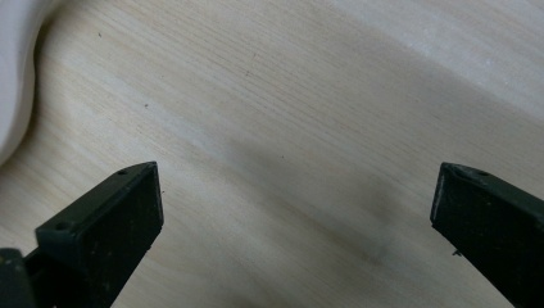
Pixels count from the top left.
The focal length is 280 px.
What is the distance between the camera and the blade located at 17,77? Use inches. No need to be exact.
6 in
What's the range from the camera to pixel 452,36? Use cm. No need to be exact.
11 cm
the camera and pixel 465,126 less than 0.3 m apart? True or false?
true
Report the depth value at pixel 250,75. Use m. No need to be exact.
0.12 m
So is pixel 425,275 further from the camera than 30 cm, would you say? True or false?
false
